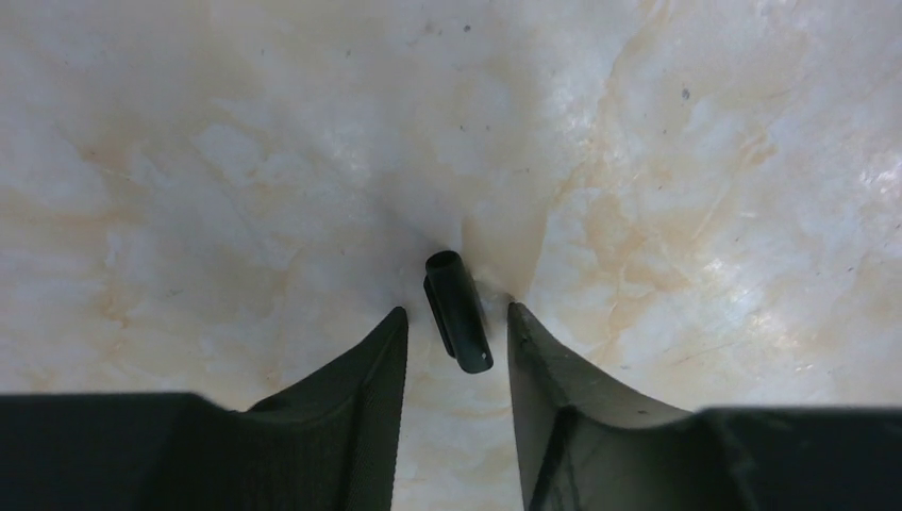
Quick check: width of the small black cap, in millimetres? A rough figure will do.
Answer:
roughly 14mm
